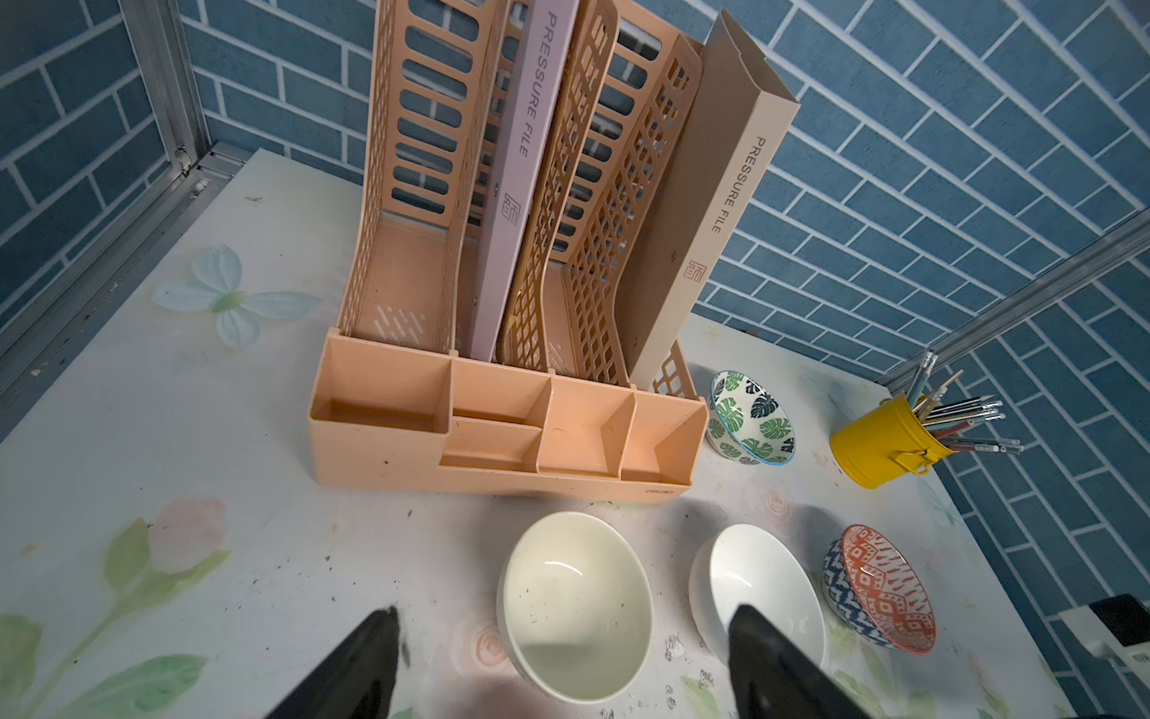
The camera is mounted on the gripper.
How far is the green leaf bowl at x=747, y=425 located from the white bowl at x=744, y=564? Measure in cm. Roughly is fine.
20 centimetres.
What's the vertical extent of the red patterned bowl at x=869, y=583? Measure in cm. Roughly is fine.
6 centimetres.
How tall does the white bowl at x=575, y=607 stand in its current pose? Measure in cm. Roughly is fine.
5 centimetres.
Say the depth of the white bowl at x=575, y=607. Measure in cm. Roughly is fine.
33 centimetres.
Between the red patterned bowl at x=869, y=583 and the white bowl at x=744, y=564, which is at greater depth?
The red patterned bowl.
